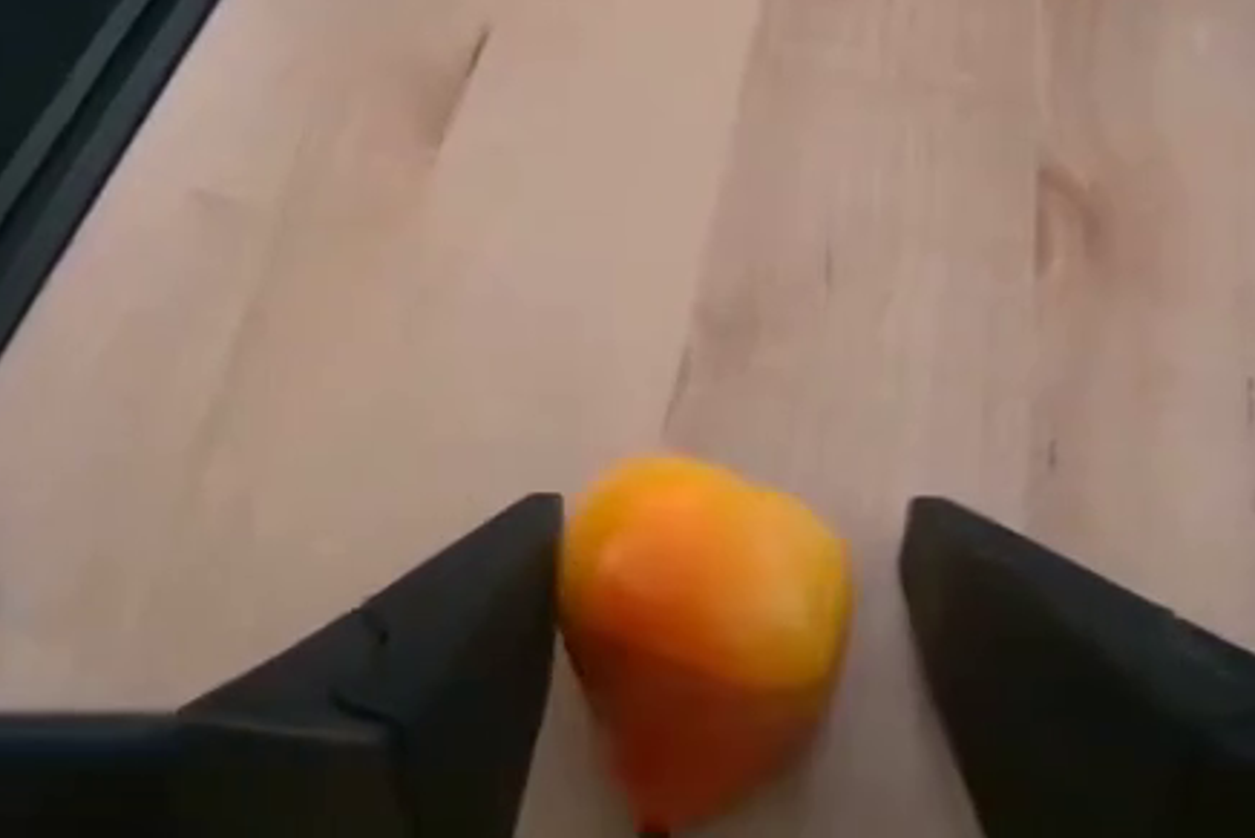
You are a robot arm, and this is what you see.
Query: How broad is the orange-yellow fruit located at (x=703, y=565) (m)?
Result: roughly 0.030 meters
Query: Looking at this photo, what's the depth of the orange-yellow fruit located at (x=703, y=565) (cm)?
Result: I'd say 9.1 centimeters.
